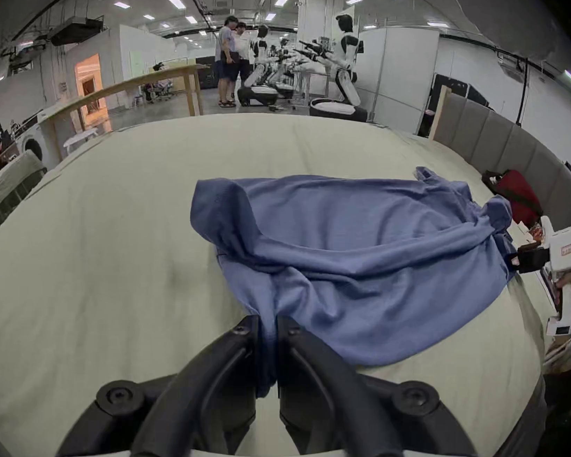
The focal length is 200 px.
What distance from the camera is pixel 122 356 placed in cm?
10.8

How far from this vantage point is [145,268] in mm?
178

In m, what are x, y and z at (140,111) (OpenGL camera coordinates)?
(-3.796, 3.201, -3.745)

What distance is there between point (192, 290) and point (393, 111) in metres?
3.355

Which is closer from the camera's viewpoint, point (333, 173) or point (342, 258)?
point (342, 258)

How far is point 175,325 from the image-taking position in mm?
142

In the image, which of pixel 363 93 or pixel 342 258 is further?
pixel 363 93

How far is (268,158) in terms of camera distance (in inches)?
15.65

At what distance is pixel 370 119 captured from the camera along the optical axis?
2.925 m

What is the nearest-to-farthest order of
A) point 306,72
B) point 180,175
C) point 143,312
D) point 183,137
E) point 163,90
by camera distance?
point 143,312, point 180,175, point 183,137, point 306,72, point 163,90

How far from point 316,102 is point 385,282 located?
103.52 inches

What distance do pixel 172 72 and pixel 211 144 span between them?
129.7 centimetres

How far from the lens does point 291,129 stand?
1.956ft

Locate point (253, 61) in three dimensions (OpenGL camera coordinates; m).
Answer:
(-0.486, 2.939, -2.660)

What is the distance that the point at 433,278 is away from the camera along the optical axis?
18.8 cm

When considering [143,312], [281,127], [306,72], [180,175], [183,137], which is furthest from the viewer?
[306,72]

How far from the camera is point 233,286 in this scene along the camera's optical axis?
16.8cm

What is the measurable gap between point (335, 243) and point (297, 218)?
6.1 cm

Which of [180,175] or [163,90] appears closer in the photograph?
[180,175]

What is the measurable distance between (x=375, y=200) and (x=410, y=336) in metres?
0.224

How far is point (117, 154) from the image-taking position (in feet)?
1.375

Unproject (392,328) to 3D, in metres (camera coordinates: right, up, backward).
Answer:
(0.100, -0.090, -0.151)

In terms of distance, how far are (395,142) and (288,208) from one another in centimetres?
66.8
